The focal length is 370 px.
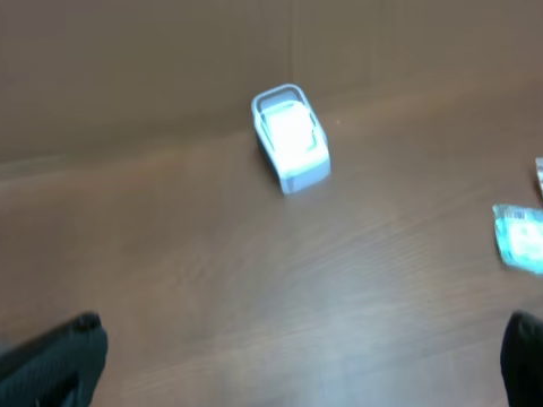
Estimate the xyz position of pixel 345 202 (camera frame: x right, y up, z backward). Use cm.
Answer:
(12.0, 0.1, -58.9)

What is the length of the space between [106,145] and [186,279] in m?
0.318

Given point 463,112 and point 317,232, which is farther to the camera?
point 463,112

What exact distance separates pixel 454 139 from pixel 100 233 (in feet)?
2.041

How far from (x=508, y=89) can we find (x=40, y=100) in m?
0.834

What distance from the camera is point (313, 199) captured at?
23.51 inches

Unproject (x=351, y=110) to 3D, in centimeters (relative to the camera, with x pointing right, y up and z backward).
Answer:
(15.3, 17.8, -69.8)

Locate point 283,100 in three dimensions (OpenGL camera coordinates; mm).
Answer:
(21, 175, -623)

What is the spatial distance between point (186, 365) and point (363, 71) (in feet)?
1.828

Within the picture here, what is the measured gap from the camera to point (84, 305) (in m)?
0.535

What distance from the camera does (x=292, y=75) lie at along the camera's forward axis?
2.080 ft

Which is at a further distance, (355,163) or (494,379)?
(355,163)

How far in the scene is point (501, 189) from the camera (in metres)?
0.578

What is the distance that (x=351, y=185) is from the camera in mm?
606

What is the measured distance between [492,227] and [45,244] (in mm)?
699

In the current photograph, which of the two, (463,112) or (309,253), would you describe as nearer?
(309,253)

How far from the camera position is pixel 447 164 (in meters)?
0.612

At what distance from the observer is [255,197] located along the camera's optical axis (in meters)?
0.609

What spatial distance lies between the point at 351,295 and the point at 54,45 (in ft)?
1.775

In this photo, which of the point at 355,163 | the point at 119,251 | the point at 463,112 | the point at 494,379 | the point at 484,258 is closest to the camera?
the point at 494,379

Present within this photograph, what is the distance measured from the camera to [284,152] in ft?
1.863

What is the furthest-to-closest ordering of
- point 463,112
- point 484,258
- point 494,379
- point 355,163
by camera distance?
point 463,112, point 355,163, point 484,258, point 494,379

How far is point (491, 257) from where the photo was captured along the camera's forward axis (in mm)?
520
